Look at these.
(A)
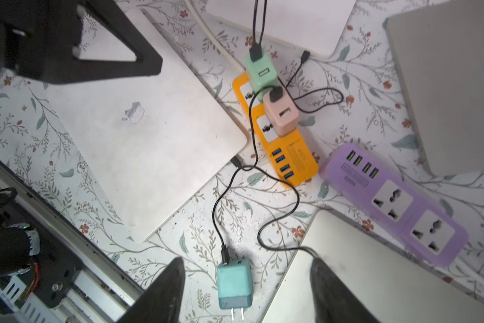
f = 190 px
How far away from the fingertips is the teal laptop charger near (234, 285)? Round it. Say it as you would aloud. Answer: sixteen centimetres
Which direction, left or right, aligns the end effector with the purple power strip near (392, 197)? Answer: right
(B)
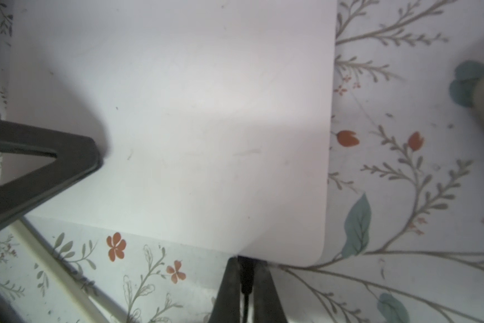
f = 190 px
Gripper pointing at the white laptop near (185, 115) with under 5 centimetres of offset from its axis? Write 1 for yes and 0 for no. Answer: 0
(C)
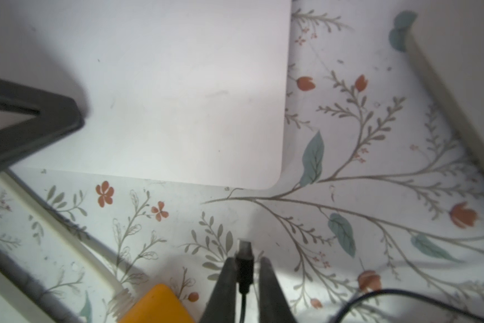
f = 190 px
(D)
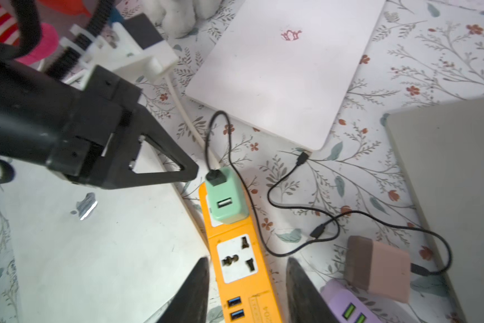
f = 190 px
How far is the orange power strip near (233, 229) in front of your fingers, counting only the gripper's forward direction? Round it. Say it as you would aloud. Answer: eight centimetres
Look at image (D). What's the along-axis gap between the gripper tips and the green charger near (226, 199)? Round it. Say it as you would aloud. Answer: six centimetres
